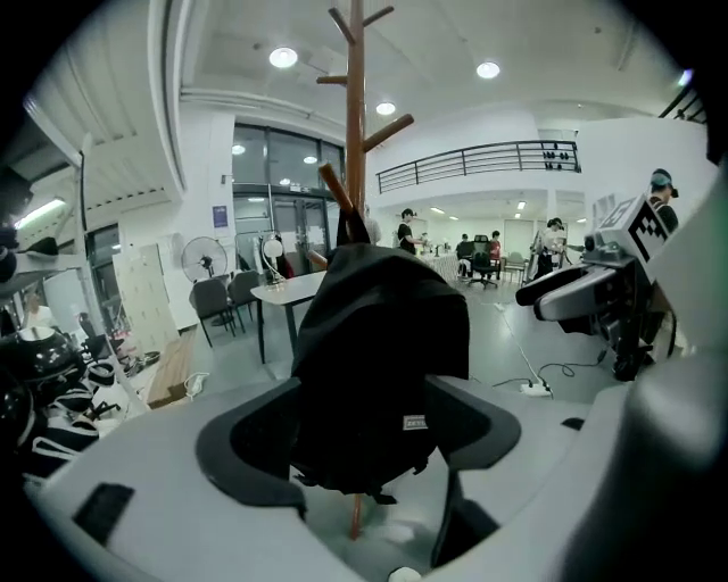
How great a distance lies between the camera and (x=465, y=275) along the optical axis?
403.2 cm

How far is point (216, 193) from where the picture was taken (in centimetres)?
270.1

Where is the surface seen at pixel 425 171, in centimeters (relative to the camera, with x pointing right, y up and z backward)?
(196.9, 382.5, -457.3)

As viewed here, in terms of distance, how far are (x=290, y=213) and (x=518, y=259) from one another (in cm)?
665.4

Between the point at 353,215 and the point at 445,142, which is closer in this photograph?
the point at 353,215

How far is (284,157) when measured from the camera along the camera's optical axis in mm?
3818

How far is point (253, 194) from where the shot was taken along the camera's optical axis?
11.328 feet

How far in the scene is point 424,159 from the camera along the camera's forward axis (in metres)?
4.412

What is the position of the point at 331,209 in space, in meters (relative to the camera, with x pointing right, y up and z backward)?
(-1.023, 2.672, -5.179)

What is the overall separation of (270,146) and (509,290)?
22.619 feet

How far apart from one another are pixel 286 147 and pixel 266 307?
447.1 cm

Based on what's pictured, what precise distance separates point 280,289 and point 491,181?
5459mm

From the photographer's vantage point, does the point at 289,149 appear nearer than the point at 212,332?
No

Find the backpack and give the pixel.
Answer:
(381, 365)

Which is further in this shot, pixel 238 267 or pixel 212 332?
pixel 238 267

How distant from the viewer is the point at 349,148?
0.756 feet

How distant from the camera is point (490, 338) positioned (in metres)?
1.593

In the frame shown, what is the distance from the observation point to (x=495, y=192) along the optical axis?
3.586 meters
